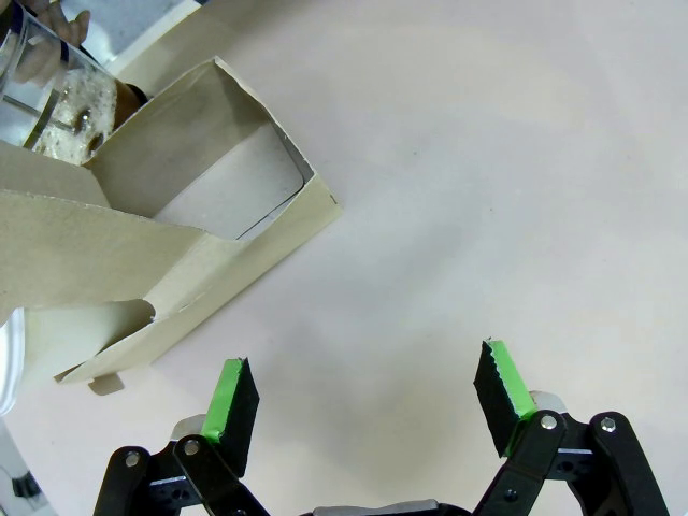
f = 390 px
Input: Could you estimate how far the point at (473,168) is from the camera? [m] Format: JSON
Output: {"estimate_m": 0.232}
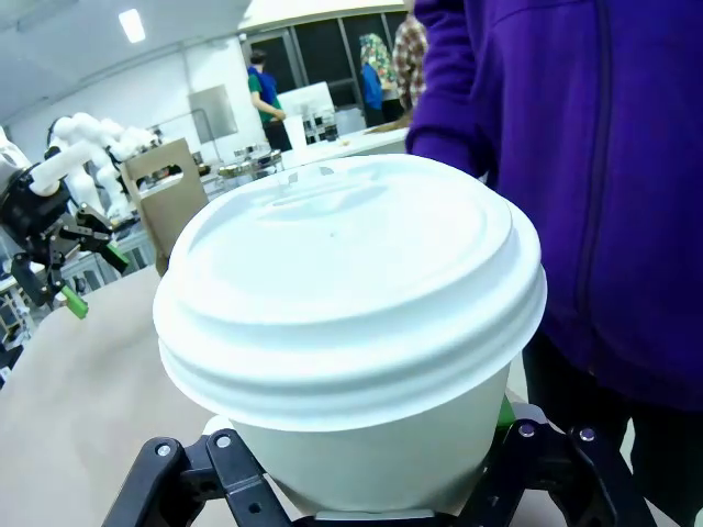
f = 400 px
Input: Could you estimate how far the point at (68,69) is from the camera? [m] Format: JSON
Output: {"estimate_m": 3.899}
